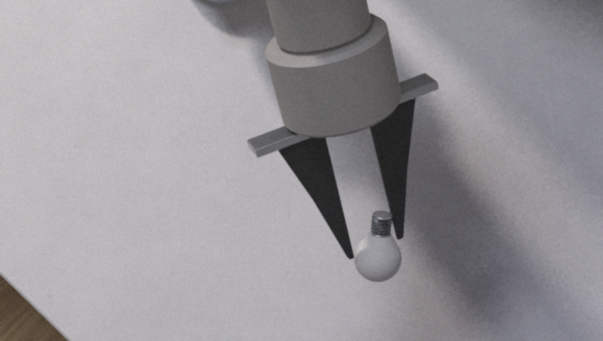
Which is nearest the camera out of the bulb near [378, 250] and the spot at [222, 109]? the bulb near [378, 250]
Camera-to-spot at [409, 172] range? 102.2 centimetres
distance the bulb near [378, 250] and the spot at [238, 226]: 25.8 centimetres
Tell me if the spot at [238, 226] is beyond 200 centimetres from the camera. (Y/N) N
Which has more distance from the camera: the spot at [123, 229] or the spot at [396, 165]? the spot at [123, 229]
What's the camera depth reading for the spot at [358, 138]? 102.7 centimetres
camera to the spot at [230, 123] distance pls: 102.9 centimetres
